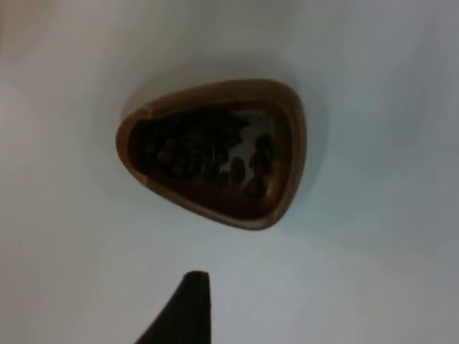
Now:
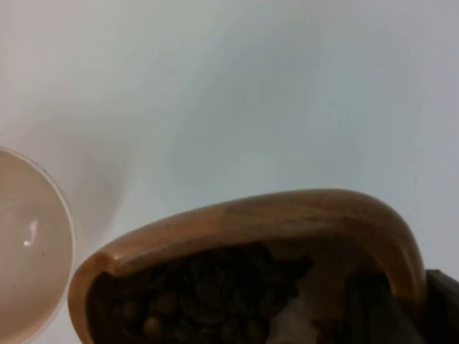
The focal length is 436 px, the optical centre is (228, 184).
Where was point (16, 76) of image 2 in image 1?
out of view
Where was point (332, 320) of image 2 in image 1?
moved
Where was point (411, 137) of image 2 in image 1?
out of view
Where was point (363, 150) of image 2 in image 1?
out of view
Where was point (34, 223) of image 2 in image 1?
out of view
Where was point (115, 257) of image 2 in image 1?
moved
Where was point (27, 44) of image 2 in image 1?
out of view
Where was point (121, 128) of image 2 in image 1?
out of view
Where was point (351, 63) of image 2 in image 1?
out of view
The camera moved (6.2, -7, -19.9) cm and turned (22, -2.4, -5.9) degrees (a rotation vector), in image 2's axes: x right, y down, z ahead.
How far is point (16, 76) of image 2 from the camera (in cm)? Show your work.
Same point in image 1: out of view, so can't triangulate
Estimated depth: about 46.1 cm
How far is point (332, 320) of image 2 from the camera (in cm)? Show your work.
Same point in image 1: it moved, so can't triangulate
Estimated depth: about 12.8 cm
